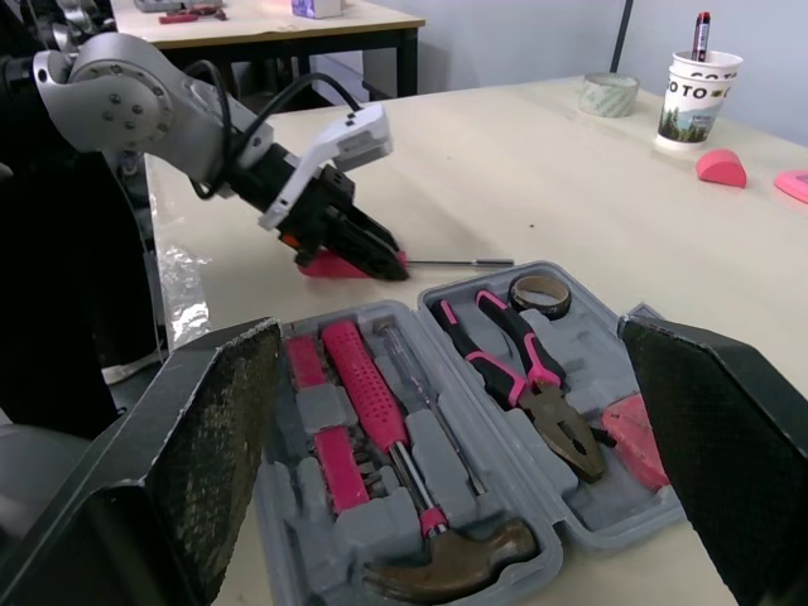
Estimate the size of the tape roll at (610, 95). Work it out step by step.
Actual size ≈ 7.9 cm
Endpoints: (581, 95), (636, 95)
Size in pixels = 636 − 581 = 55 px
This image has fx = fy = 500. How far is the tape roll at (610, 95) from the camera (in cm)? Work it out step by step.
Depth = focal length × actual size ÷ size in pixels = 500 × 7.9 ÷ 55 = 71.8 cm
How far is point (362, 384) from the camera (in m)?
0.28
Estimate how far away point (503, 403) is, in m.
0.28
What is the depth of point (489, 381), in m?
0.28
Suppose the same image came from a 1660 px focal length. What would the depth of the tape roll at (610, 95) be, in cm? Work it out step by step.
Depth = focal length × actual size ÷ size in pixels = 1660 × 7.9 ÷ 55 = 238.4 cm
